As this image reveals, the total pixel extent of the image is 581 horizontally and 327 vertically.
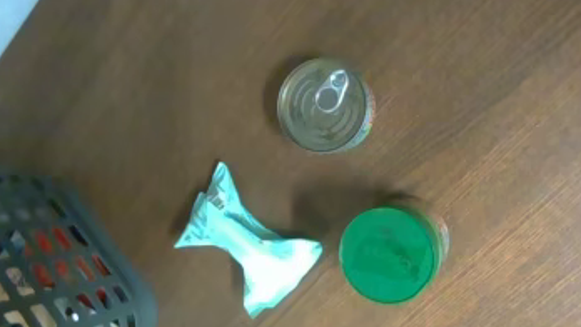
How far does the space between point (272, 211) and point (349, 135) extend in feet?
0.353

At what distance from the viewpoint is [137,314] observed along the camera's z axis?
1.626 feet

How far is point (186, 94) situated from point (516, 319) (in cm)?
34.7

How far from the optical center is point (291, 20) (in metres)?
0.476

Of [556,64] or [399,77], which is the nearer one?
[556,64]

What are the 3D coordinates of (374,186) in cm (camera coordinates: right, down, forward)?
(7.1, 1.9, 45.1)

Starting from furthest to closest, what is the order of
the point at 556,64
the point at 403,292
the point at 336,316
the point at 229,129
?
the point at 229,129 → the point at 336,316 → the point at 556,64 → the point at 403,292

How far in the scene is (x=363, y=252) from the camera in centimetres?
37.1

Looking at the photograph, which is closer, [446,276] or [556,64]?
[556,64]

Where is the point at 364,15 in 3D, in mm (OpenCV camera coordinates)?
(63, -124, 451)

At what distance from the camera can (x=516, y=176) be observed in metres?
0.408

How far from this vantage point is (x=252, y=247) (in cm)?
44.5

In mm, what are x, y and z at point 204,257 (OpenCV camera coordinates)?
(-80, 88, 515)

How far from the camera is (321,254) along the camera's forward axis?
0.471 metres

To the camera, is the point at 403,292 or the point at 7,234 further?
the point at 7,234

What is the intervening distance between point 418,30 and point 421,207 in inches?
5.63

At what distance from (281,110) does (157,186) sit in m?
0.162

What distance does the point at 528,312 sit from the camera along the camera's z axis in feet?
1.336

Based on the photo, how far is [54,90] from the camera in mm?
580

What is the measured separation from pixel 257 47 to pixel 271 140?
85 mm

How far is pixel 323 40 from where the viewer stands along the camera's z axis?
0.465 metres

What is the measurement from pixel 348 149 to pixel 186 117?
16.8 cm

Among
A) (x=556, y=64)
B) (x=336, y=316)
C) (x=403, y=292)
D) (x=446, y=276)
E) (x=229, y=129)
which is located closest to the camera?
(x=403, y=292)
